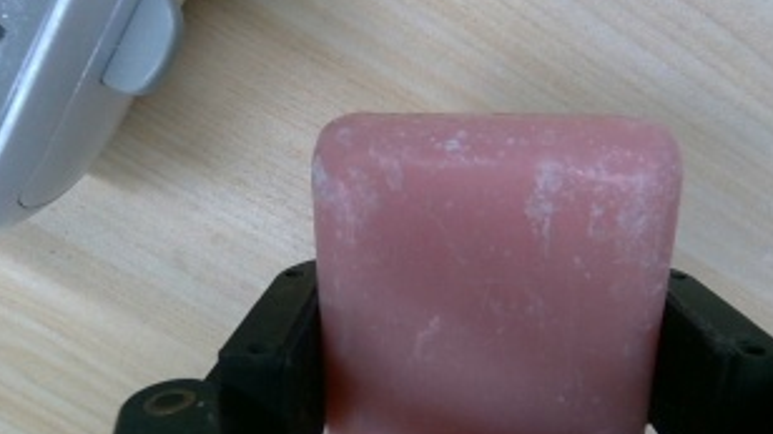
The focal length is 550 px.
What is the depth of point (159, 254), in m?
0.151
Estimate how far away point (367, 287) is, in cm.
7.5
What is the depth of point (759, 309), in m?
0.144
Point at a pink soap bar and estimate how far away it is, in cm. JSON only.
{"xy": [495, 217], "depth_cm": 7.1}
